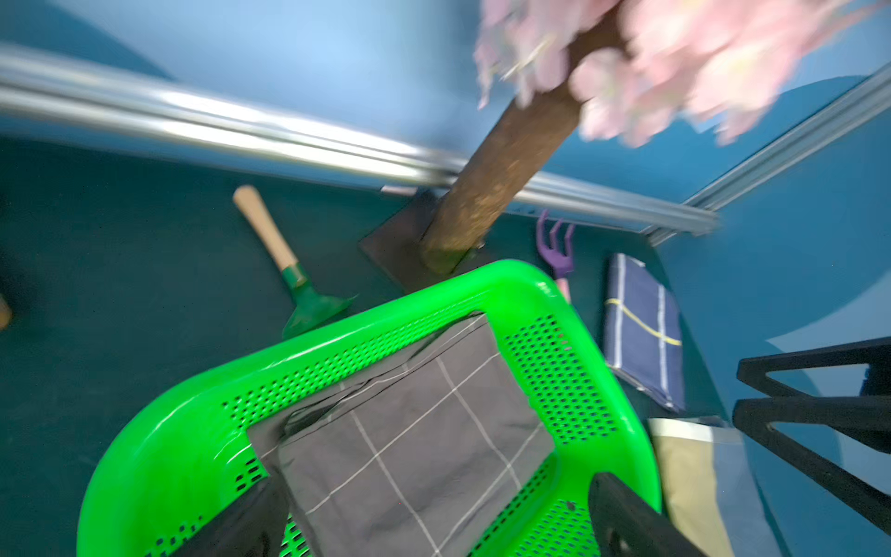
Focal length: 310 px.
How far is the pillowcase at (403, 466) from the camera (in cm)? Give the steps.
Real span ~ 22.6 cm
Endpoints: (296, 525), (529, 399)
Apparent span = sqrt((529 - 296)**2 + (525 - 399)**2) = 265 px
Depth = focal length * real span / apparent span = 310 * 22.6 / 265 = 26.4 cm
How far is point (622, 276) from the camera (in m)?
0.497
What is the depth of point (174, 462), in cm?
17.4
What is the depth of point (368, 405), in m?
0.264
